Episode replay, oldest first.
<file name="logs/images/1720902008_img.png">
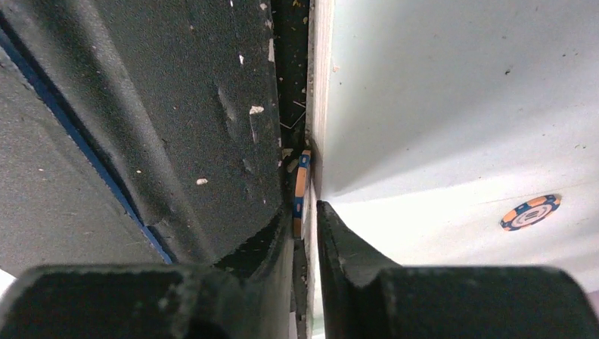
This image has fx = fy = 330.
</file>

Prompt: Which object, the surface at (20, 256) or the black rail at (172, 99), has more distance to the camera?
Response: The surface at (20, 256)

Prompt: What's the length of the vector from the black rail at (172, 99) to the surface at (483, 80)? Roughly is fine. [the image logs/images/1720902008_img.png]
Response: About 11 cm

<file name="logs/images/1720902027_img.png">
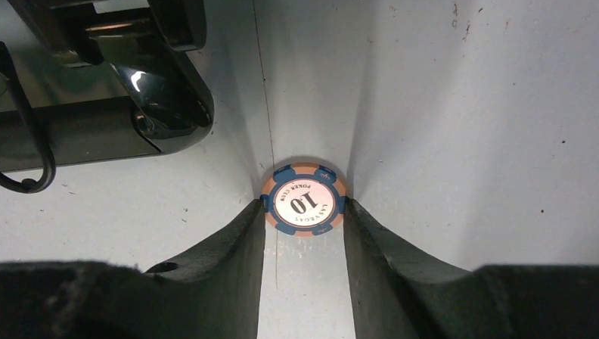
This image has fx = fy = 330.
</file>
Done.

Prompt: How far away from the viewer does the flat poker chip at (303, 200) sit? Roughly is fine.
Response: About 15 cm

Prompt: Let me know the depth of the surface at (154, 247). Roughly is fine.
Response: About 17 cm

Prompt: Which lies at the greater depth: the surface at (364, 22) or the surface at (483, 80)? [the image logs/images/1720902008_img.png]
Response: The surface at (483, 80)

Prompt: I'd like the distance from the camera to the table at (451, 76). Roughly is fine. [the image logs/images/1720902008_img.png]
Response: About 11 cm

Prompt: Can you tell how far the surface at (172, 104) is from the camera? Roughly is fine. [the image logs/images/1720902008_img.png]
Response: About 10 cm

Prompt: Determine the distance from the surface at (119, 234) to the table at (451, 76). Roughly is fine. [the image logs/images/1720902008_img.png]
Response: About 14 cm

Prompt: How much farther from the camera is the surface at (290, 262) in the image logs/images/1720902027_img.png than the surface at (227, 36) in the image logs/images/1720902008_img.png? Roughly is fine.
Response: 9 cm

